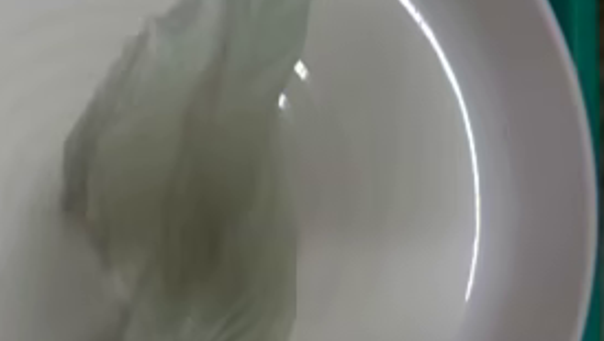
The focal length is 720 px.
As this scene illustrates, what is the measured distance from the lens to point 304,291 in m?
0.15

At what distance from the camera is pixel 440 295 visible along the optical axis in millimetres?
151

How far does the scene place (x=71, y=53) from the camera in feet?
0.47

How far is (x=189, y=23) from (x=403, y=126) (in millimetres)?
47

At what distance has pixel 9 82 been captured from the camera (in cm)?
14.3

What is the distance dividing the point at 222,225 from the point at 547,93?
6.5 centimetres

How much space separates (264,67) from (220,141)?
0.02 metres

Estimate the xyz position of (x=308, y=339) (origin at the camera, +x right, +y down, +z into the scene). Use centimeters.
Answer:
(0.1, 3.5, 15.0)

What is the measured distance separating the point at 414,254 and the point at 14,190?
0.08 metres

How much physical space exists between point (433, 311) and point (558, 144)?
0.04m

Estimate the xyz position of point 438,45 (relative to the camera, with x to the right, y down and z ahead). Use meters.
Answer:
(0.025, -0.024, 0.147)

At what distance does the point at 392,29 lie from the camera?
14.7cm

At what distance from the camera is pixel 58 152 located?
144mm

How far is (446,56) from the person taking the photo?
0.483 feet

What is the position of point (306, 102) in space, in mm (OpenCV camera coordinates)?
(0, -14, 147)

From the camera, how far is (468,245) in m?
0.15

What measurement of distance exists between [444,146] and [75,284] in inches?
3.16

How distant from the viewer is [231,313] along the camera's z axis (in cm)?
14.5
